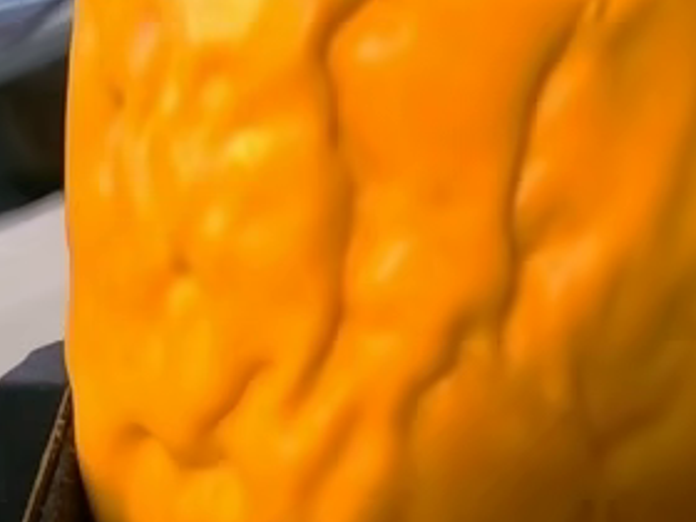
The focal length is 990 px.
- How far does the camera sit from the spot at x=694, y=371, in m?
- 0.059 m from the camera.
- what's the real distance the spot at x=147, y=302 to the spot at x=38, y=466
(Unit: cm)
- ~1.4 cm
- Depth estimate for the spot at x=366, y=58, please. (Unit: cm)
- Maybe 5.6 cm.
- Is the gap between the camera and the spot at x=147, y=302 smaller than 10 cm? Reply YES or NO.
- YES
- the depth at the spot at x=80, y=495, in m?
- 0.066 m, roughly.
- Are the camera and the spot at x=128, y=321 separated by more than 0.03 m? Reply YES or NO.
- YES
